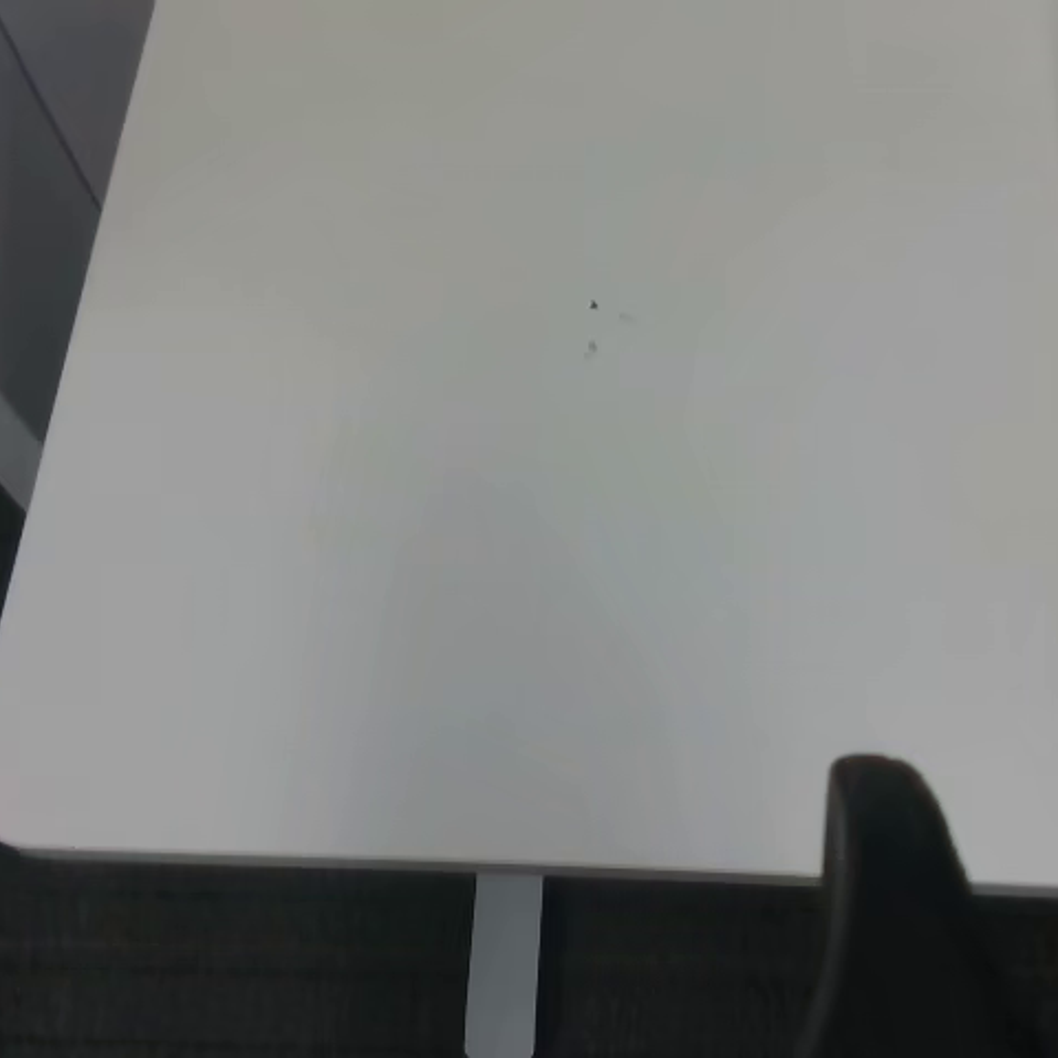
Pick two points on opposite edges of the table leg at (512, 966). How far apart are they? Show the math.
True size ≈ 6.3 cm
Edges: (470, 964), (536, 968)
Size in pixels = sqrt((536 - 470)^2 + (968 - 964)^2) = 66 px
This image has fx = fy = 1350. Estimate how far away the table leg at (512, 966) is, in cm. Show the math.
Depth = focal length * true size / size in pixels = 1350 * 6.3 / 66 = 128.9 cm
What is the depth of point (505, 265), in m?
0.58
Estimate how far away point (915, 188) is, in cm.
58.8
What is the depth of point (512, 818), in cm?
47.8
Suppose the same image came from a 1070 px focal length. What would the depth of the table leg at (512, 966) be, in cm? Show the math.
Depth = focal length * true size / size in pixels = 1070 * 6.3 / 66 = 102.1 cm
